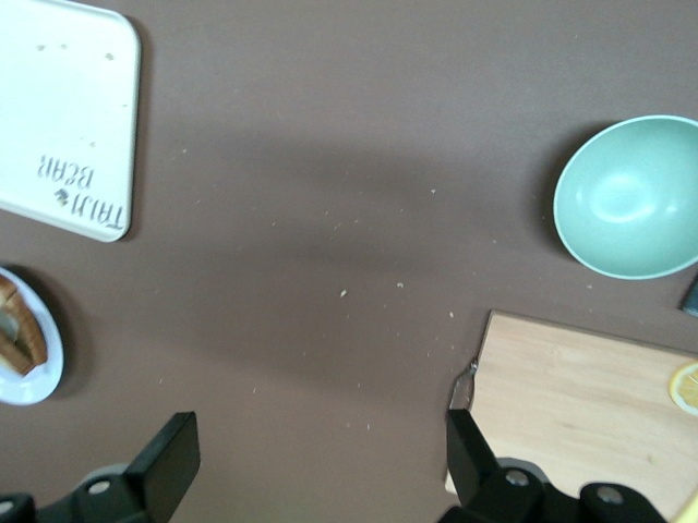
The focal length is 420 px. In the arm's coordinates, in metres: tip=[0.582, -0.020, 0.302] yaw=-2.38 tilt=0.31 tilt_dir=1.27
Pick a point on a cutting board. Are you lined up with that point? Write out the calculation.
Cutting board: pixel (573, 402)
Where the gripper would land: (414, 246)
Offset right in the image ~ 0.171 m
Offset up in the image ~ -0.156 m
Image right, in the arm's axes = (cos(yaw), sin(yaw)) = (cos(-2.38), sin(-2.38)) = (-0.724, -0.690)
Image up, in the arm's axes = (-sin(yaw), cos(yaw)) = (0.690, -0.724)
Move = offset right * image right + offset up * image up = 0.171 * (-0.724, -0.690) + (-0.156) * (0.690, -0.724) = (-0.231, -0.005) m
Target = tip + move = (0.582, -0.020) + (-0.231, -0.005) = (0.351, -0.025) m
Length of the move = sqrt((-0.231)**2 + (-0.005)**2) = 0.231 m
Lined up (within 0.02 m)? 0.231 >= 0.02, so no
